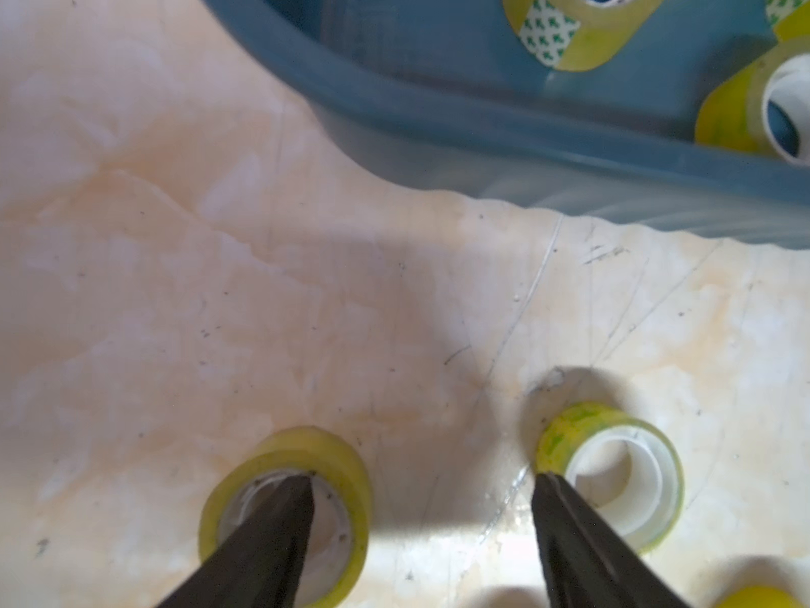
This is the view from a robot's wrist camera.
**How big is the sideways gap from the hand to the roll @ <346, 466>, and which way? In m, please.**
Looks like 0.022 metres left.

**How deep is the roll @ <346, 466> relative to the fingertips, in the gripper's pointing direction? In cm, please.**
0.5 centimetres along the approach axis.

